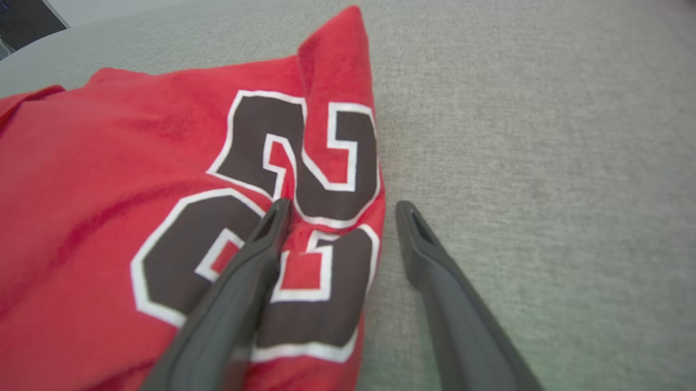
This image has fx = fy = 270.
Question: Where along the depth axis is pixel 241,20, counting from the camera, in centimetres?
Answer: 23.2 cm

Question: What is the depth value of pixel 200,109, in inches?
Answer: 4.5 in

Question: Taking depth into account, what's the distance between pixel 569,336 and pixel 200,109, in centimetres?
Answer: 15.5 cm

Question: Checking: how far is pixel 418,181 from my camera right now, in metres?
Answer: 0.106 m

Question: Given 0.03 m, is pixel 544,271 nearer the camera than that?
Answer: No

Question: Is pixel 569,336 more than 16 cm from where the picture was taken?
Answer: No

